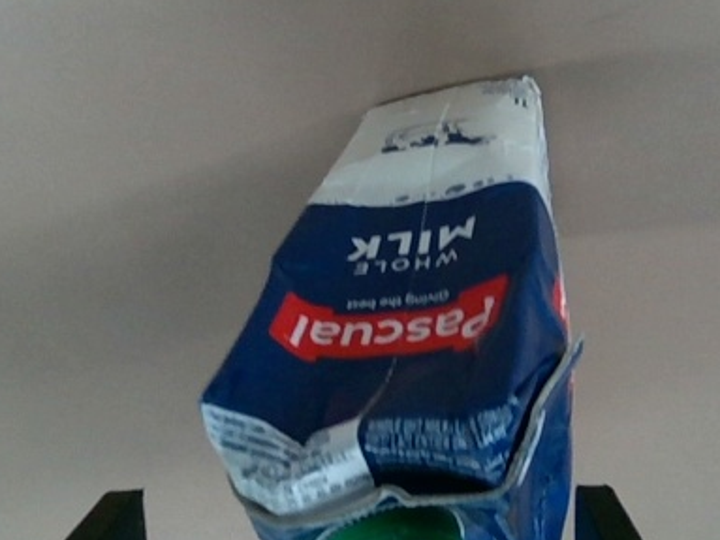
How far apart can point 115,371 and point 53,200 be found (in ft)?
0.351

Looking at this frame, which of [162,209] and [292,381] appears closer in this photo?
[292,381]

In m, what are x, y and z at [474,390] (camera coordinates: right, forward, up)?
(0.022, 0.137, -0.022)

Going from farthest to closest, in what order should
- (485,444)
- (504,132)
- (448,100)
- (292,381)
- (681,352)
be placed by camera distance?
(681,352)
(448,100)
(504,132)
(292,381)
(485,444)

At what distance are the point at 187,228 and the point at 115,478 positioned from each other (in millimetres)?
197

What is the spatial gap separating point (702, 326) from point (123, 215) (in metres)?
0.286

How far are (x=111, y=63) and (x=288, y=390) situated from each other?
0.750ft

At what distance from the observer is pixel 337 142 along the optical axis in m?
0.323

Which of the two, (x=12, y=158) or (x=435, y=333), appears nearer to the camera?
(x=435, y=333)

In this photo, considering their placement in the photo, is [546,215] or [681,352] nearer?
[546,215]

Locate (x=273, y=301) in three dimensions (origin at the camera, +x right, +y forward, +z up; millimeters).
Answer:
(-21, 179, -8)

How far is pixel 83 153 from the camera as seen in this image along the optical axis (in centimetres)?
35.0

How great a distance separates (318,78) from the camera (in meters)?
0.309

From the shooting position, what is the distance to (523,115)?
0.255 metres

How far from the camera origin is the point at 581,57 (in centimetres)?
28.4

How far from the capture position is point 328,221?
21.2cm

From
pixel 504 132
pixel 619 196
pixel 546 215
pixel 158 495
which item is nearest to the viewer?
pixel 546 215

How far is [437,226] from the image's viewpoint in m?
0.194

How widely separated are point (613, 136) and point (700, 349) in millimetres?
121

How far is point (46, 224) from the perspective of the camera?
0.376 m

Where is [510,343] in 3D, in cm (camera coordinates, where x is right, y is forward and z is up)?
(3.0, 14.6, -1.5)

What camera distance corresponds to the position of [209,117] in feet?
1.077

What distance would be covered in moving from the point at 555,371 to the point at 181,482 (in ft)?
1.183
